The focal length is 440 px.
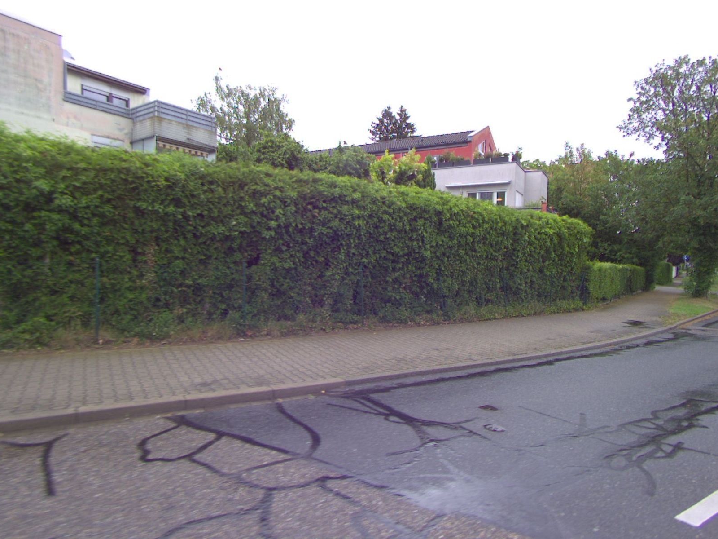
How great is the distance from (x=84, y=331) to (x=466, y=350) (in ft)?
20.4

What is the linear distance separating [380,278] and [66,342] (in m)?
6.36

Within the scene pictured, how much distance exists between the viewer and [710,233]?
2379 cm

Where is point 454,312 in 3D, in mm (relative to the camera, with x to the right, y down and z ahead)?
(2446, 1066, 11482)

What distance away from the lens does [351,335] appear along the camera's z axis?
338 inches

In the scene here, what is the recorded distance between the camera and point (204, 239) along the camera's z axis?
768 centimetres

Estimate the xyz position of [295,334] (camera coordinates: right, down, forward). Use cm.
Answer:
(-120, 117, 822)

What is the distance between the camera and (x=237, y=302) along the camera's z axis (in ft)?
26.7

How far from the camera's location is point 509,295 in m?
13.8

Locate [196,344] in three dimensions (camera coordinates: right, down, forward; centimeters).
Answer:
(-273, 121, 729)

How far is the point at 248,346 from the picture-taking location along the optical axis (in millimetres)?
7218

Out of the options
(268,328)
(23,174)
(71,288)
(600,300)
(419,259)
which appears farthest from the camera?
(600,300)

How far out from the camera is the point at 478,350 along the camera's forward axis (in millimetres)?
7829

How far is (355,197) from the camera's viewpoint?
363 inches

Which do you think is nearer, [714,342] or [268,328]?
[268,328]

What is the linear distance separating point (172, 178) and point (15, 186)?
215 cm

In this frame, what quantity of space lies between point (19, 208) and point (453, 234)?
8.81 m

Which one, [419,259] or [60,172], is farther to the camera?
[419,259]

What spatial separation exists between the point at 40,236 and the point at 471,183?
2534 cm

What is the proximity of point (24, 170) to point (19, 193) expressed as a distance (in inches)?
13.5

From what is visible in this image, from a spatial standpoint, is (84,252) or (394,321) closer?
(84,252)

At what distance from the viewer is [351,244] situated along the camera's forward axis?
9477 mm

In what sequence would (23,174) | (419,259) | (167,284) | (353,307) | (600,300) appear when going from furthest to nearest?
1. (600,300)
2. (419,259)
3. (353,307)
4. (167,284)
5. (23,174)
